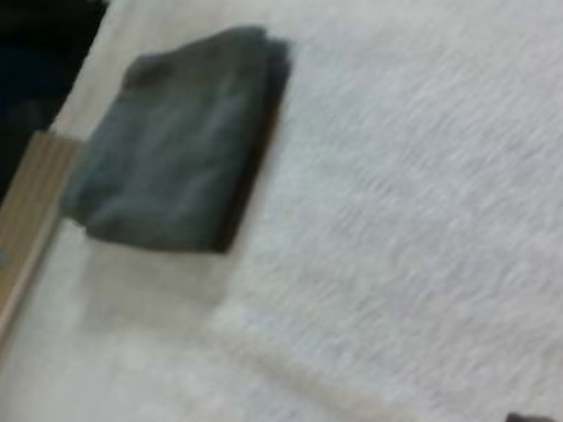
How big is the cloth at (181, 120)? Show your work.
Actual size ≈ 14.7 cm
Opposite edges: (132, 246), (214, 36)
Apparent size = √((214 − 132)² + (246 − 36)²) = 225 px
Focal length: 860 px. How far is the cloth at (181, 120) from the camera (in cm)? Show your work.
Depth = focal length × actual size / apparent size = 860 × 14.7 / 225 = 56.2 cm
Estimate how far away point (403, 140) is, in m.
0.471
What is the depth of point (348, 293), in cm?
46.8
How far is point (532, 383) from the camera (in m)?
0.386
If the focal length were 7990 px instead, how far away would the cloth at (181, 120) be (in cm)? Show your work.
Depth = focal length × actual size / apparent size = 7990 × 14.7 / 225 = 522.0 cm
